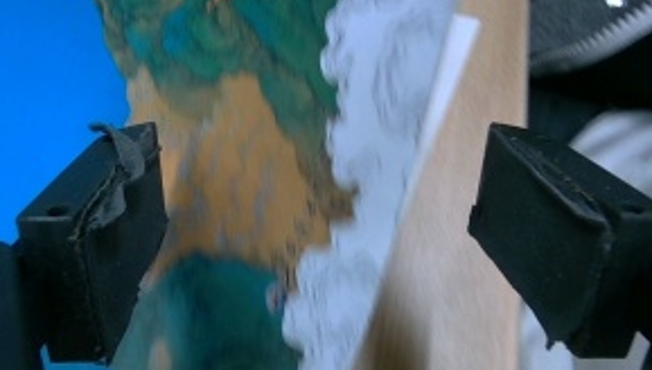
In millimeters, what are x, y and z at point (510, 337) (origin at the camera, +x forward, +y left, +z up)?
(136, -49, -41)

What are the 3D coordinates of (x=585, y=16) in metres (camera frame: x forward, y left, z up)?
(1.167, -0.600, 0.392)

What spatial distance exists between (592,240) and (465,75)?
0.382 feet

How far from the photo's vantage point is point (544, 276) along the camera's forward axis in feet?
0.26

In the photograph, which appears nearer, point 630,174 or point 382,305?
point 382,305

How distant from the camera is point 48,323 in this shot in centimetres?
6.8

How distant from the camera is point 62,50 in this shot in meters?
0.13

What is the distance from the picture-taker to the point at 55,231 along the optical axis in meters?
0.06

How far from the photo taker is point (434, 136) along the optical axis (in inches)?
6.40

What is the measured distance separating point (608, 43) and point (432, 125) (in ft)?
0.44

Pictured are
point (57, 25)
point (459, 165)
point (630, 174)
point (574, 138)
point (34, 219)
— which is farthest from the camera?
point (574, 138)

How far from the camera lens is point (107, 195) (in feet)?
0.24

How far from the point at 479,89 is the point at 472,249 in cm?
6.0

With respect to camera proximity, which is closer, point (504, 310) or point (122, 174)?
point (122, 174)

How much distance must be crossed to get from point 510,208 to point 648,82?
0.687 ft

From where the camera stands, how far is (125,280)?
78 mm

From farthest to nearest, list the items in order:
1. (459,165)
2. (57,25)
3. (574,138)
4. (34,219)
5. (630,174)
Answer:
(574,138), (630,174), (459,165), (57,25), (34,219)

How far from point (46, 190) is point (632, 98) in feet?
0.90

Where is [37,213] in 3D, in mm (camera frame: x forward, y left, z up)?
(64, 40, -4)

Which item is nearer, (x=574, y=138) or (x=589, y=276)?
(x=589, y=276)

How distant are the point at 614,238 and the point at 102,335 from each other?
0.239 ft

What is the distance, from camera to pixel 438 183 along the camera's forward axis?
155 millimetres

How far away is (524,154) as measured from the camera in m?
0.08
